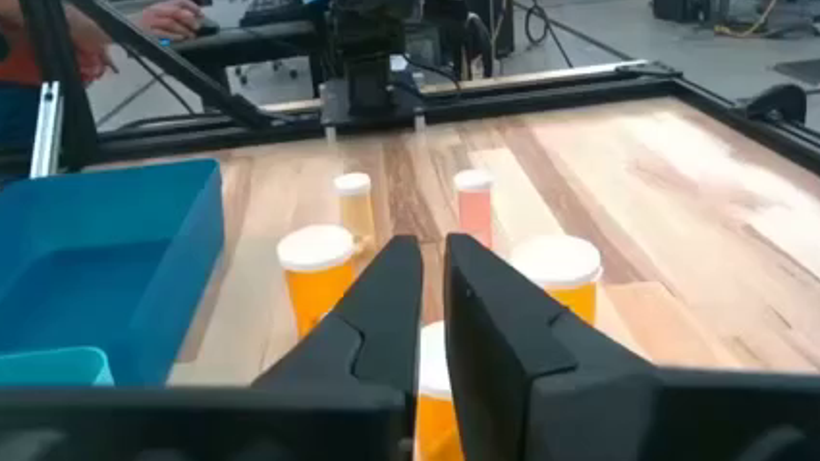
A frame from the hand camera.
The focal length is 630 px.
| lateral correction for the white cap seen at column 317, row 247 | Left |
| sensor-to-white cap seen at column 317, row 247 distance | 34.5 centimeters |
